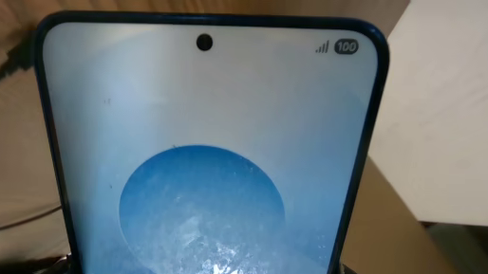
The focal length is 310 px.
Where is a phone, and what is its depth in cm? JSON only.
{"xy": [211, 108], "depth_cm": 6.8}
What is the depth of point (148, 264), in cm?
8.4
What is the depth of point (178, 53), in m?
0.064
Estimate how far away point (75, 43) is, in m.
0.064
